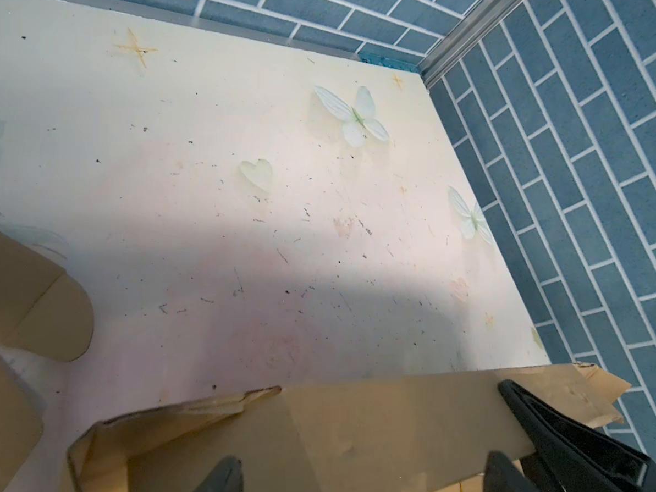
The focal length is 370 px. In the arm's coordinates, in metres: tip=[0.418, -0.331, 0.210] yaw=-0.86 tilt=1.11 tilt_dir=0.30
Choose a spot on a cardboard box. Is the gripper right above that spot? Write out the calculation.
Cardboard box: at (361, 457)
Going straight down, the gripper lands at: (297, 471)
Gap right in the picture ~ 0.025 m
Gap up in the picture ~ 0.003 m
Picture right, in the arm's axes = (cos(yaw), sin(yaw)) = (cos(-0.86), sin(-0.86)) = (0.652, -0.758)
Picture up, in the arm's axes = (-sin(yaw), cos(yaw)) = (0.758, 0.652)
Move = gap right * picture right + gap up * picture up = 0.025 * (0.652, -0.758) + 0.003 * (0.758, 0.652) = (0.019, -0.017) m
New position = tip + move = (0.418, -0.331) + (0.019, -0.017) = (0.437, -0.348) m
Length of the move = sqrt(0.019**2 + (-0.017)**2) = 0.025 m
Lined up (within 0.02 m)? 0.025 >= 0.02, so no
